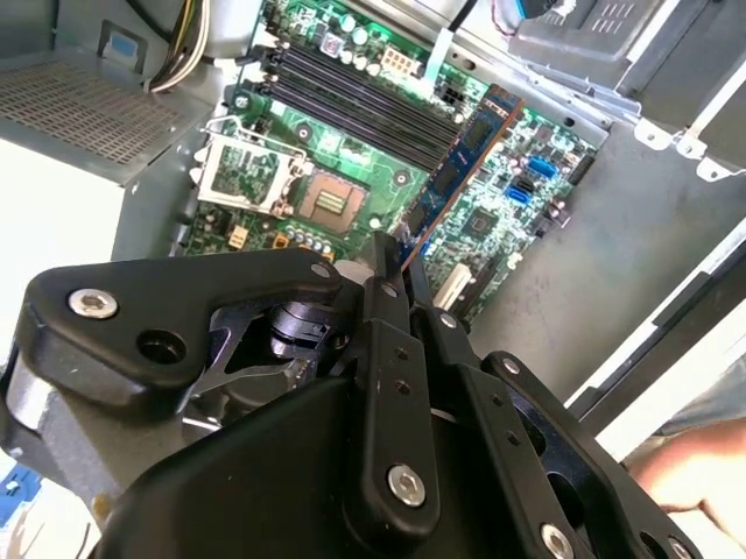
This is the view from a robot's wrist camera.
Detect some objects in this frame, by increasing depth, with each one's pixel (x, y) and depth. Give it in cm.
1. blue plastic object: [120, 43], 28.4 cm
2. green computer motherboard: [294, 177], 32.1 cm
3. blue plastic object: [544, 168], 32.9 cm
4. blue plastic object: [513, 192], 33.5 cm

